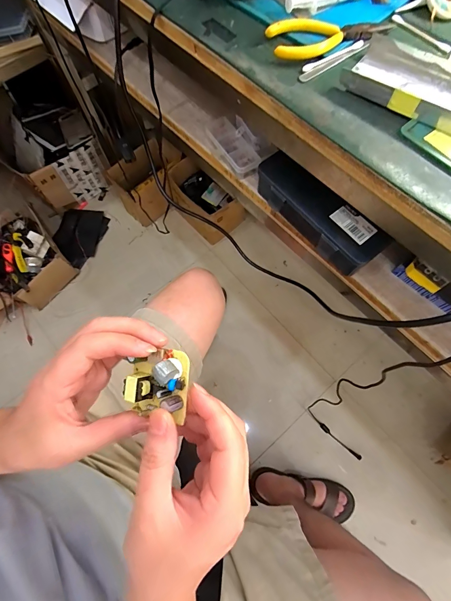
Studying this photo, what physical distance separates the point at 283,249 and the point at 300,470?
686 mm

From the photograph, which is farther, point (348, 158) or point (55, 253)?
point (55, 253)

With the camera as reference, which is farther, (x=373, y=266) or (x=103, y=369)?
(x=373, y=266)

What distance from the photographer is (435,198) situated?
244 millimetres

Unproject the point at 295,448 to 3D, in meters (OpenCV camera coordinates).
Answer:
(0.199, 0.421, 0.870)

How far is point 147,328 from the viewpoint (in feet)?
0.73

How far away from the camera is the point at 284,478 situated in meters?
0.78

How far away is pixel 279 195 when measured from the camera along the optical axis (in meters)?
0.39

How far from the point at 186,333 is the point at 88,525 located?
0.819 ft

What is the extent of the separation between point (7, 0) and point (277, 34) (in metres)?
0.74

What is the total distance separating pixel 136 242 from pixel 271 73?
89.4 cm

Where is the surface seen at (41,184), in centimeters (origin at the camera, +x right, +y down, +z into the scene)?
(-59.9, -37.7, 99.3)

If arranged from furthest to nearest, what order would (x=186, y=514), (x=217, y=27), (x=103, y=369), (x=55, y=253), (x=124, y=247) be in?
(x=124, y=247)
(x=55, y=253)
(x=217, y=27)
(x=103, y=369)
(x=186, y=514)

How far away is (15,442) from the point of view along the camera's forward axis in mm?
218

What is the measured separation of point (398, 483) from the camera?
33.91 inches

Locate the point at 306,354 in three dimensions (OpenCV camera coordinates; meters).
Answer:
(0.250, 0.167, 0.940)

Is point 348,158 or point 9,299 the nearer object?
point 348,158

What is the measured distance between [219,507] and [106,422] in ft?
0.33

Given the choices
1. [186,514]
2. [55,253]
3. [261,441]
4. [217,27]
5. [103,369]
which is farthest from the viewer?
[55,253]

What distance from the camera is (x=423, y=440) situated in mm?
868

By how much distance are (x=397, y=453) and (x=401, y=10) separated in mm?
981

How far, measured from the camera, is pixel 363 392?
915 millimetres

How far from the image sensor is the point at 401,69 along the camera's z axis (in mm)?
292
